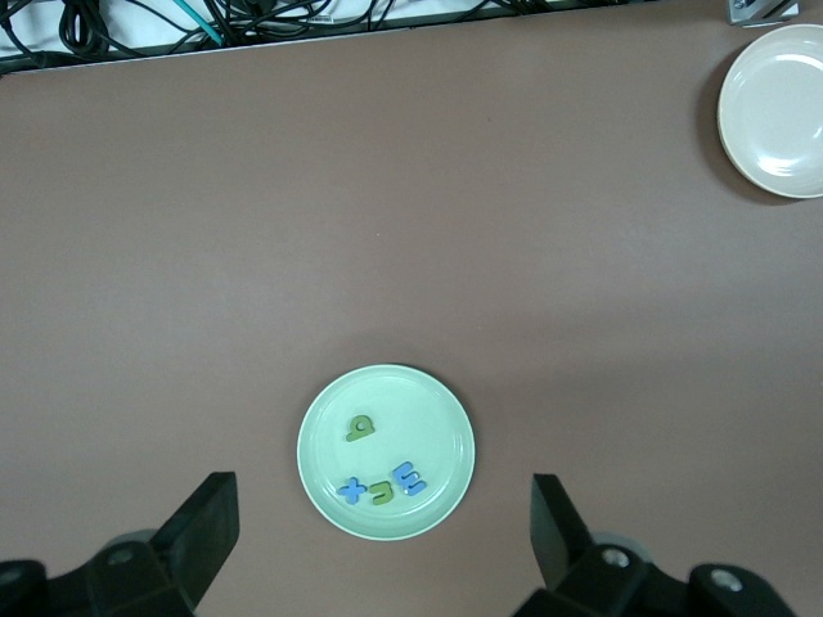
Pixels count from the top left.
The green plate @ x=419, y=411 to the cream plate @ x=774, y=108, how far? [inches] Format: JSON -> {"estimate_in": 21.9}
